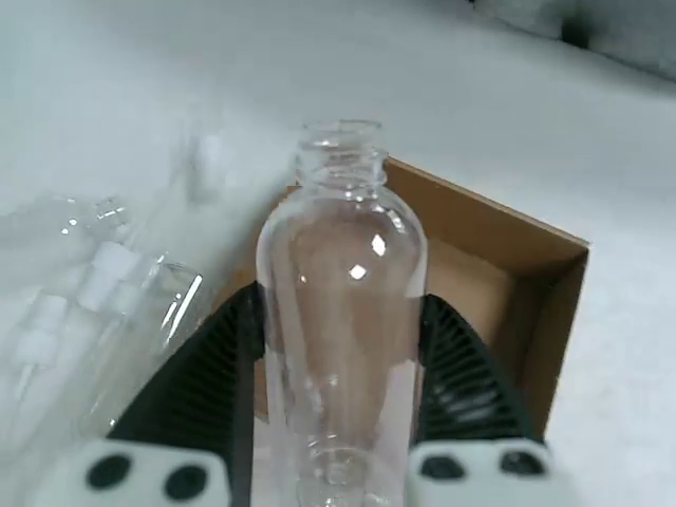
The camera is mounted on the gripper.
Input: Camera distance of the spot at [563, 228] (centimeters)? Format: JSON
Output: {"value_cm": 32.9}
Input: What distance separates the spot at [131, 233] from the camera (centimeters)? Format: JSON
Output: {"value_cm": 30.3}
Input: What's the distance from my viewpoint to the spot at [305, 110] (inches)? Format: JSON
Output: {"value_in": 14.3}
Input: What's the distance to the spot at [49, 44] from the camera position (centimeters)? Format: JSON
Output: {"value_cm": 37.7}
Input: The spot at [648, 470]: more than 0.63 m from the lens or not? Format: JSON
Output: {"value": false}
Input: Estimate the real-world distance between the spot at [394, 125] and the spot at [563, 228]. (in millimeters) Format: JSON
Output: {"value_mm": 143}
